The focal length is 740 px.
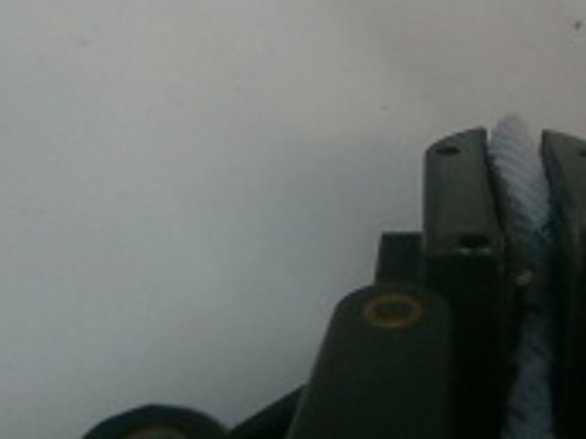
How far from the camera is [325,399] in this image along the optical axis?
6.4 centimetres

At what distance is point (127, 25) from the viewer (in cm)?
13.5

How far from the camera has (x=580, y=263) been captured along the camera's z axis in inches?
2.96

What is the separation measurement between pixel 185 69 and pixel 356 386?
0.08m

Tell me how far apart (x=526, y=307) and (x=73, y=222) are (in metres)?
0.07

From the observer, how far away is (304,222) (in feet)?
0.41

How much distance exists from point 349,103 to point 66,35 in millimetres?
50

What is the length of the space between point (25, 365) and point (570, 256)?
0.278ft

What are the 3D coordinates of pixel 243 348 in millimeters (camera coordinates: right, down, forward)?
(-7, 20, 121)

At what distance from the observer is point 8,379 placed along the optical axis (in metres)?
0.12

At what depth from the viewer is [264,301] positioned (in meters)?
0.12

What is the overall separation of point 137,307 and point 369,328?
0.196ft

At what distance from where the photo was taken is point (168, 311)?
0.405 feet

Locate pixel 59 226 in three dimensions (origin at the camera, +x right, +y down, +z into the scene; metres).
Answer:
(-0.036, 0.001, 0.128)

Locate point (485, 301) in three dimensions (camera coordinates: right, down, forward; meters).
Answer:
(0.021, 0.009, 0.078)

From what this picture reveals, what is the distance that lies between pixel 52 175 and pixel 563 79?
8.8 cm

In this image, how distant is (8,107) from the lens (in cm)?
13.3

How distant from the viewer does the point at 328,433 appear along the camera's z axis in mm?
60
